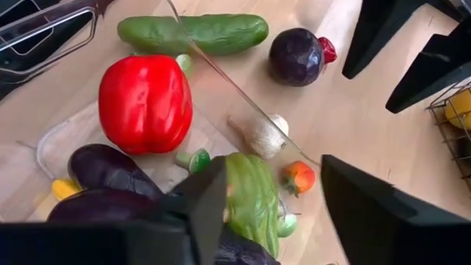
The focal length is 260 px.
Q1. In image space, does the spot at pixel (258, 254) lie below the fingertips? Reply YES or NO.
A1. YES.

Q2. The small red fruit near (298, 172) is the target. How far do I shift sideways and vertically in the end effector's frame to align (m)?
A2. Move the gripper 0.039 m to the right and 0.077 m down.

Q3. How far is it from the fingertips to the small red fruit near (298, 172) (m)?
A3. 0.151 m.

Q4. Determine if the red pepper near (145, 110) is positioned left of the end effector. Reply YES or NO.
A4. YES

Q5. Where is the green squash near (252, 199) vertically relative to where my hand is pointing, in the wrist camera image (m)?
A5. It's 0.073 m down.

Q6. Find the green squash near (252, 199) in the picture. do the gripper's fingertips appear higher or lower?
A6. In the picture, the gripper's fingertips appear higher than the green squash near (252, 199).

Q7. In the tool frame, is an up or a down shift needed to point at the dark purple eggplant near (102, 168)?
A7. It's down.

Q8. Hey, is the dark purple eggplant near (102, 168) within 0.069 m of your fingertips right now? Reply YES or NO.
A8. NO

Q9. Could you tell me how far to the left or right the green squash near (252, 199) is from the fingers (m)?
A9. Should be 0.006 m to the left.

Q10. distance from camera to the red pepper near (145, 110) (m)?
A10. That's 0.198 m.

